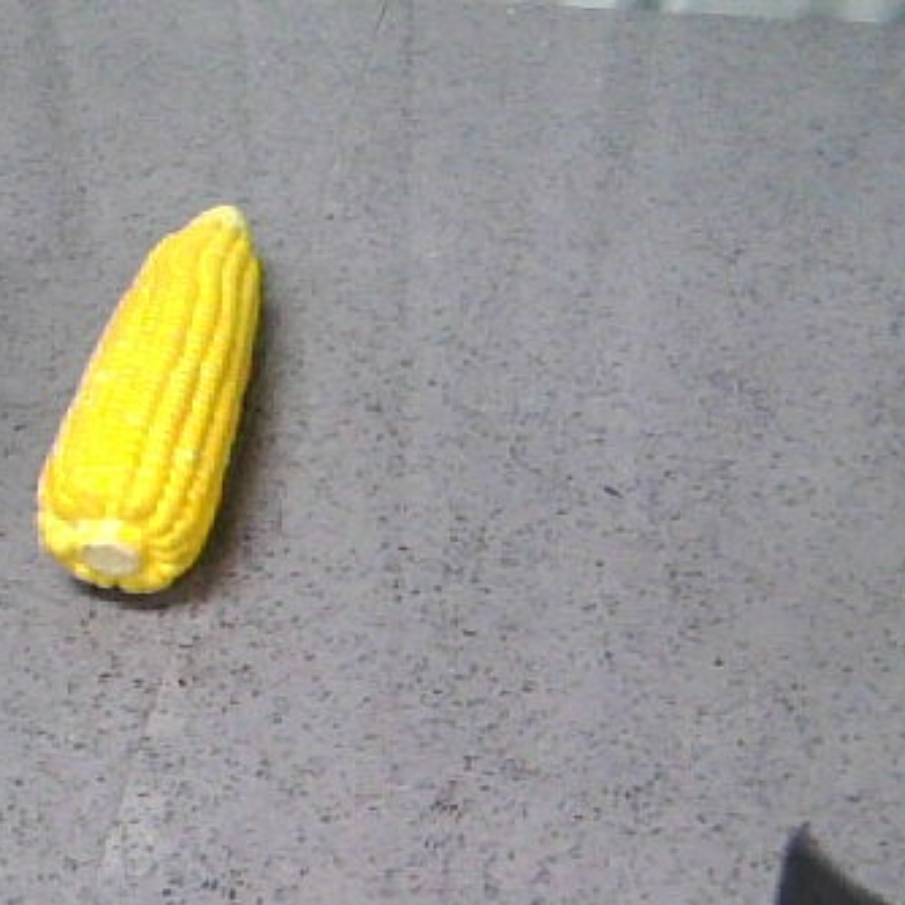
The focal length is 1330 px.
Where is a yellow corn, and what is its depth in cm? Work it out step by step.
Position in the image: (131, 480)
Edge pixels: (86, 369), (235, 419)
Apparent size = √((235 - 86)² + (419 - 369)²) = 157 px
Actual size ≈ 4.7 cm
Depth = focal length · actual size / apparent size = 1330 · 4.7 / 157 = 39.8 cm
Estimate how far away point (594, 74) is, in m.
0.620
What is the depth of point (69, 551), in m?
0.378
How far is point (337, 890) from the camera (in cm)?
32.9
